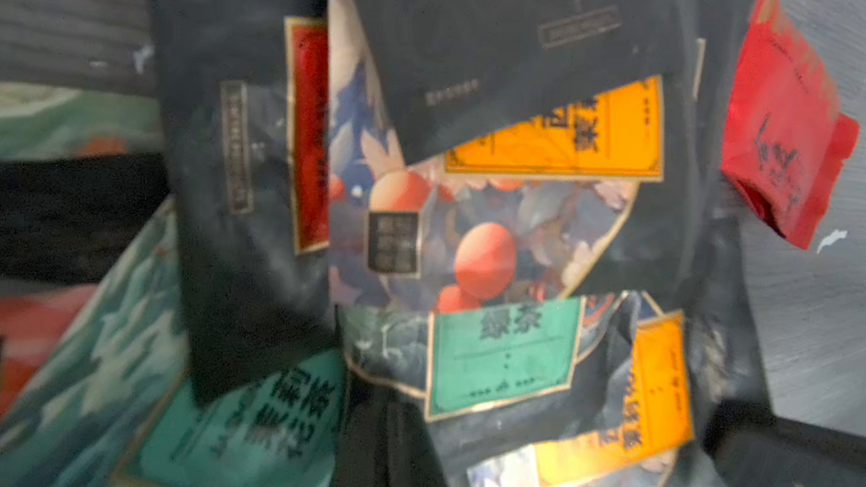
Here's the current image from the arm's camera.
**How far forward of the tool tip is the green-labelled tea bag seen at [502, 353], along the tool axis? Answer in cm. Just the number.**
0.6

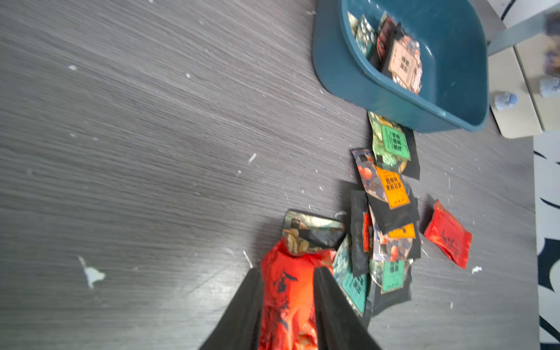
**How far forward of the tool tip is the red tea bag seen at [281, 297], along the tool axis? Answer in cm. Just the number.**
2.1

